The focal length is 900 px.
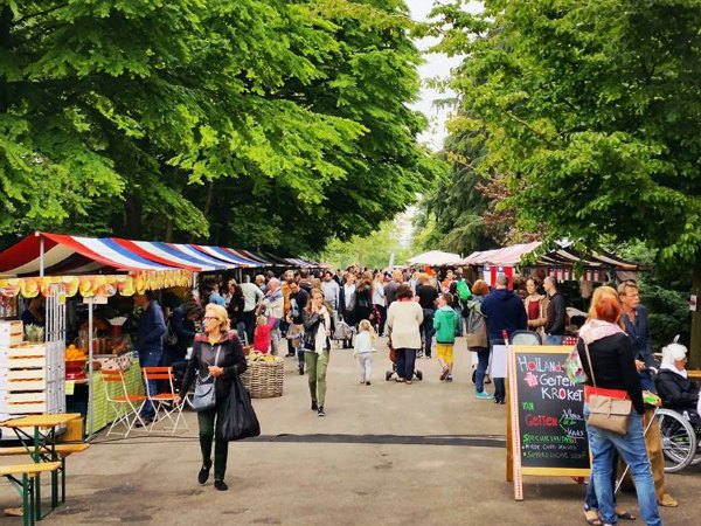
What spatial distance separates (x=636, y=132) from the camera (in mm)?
10844

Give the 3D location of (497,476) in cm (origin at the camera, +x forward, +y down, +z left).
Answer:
(846, 201, -138)

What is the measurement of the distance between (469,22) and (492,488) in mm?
6861

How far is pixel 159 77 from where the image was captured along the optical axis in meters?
14.8

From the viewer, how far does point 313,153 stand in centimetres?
1942

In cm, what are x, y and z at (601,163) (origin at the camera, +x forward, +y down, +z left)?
(995, -111, -278)

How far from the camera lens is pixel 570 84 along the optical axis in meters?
11.5

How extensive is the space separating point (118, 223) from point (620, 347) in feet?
74.1

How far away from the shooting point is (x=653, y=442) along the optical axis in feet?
24.7

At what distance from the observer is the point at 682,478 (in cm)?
847

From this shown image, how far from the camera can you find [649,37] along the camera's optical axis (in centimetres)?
1059

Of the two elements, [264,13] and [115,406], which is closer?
[115,406]

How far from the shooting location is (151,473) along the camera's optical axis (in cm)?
872

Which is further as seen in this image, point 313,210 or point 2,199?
point 313,210

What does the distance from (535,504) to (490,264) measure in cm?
1281

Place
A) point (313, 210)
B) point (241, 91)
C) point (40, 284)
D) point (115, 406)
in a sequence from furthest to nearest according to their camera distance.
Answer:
1. point (313, 210)
2. point (241, 91)
3. point (115, 406)
4. point (40, 284)

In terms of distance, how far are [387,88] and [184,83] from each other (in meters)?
12.3

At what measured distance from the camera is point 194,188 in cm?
2908

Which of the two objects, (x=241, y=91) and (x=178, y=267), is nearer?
(x=178, y=267)

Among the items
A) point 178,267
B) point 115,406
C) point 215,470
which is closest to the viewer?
point 215,470

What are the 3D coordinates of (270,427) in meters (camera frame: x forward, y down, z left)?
(11.23, 2.06, 1.00)

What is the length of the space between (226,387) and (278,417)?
3.91 metres

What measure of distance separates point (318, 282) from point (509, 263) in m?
4.51
